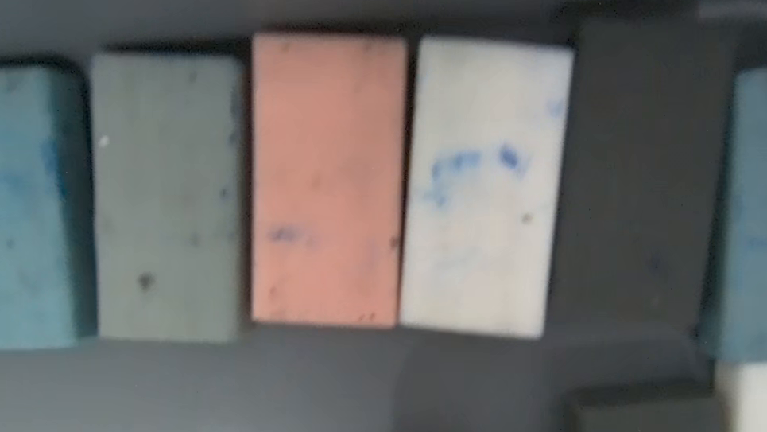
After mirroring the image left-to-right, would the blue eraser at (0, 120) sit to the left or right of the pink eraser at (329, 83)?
right
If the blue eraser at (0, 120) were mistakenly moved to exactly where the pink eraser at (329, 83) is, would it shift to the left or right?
right
